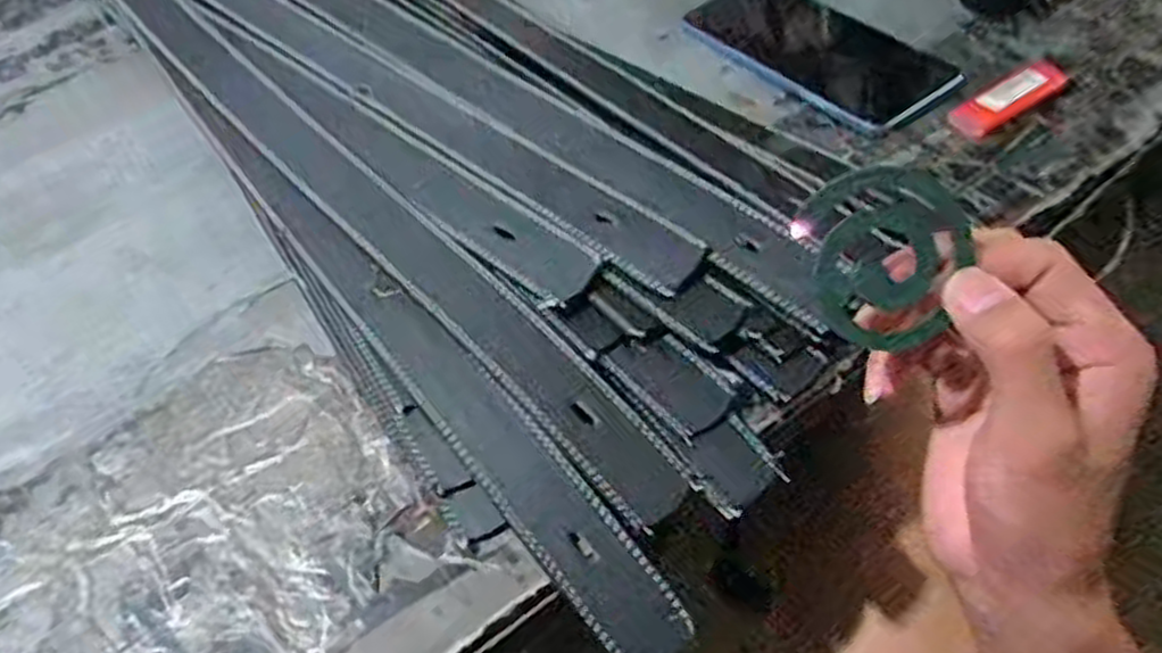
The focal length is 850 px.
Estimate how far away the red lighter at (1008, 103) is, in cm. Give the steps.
Endpoints: (954, 129), (1061, 68)
True size ≈ 6.4 cm
Apparent size = sqrt((1061 - 954)^2 + (129 - 68)^2) = 123 px
Depth = focal length * true size / apparent size = 850 * 6.4 / 123 = 44.2 cm
